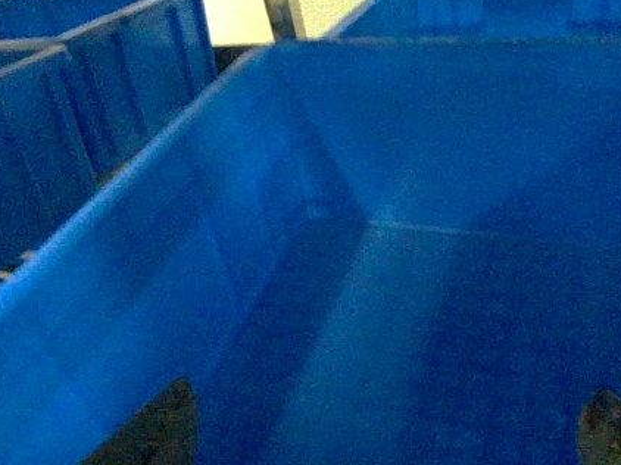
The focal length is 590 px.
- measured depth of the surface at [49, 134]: 65 centimetres
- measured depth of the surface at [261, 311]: 46 centimetres
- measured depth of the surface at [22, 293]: 26 centimetres
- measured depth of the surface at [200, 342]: 40 centimetres
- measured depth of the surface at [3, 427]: 25 centimetres
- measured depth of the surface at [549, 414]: 35 centimetres
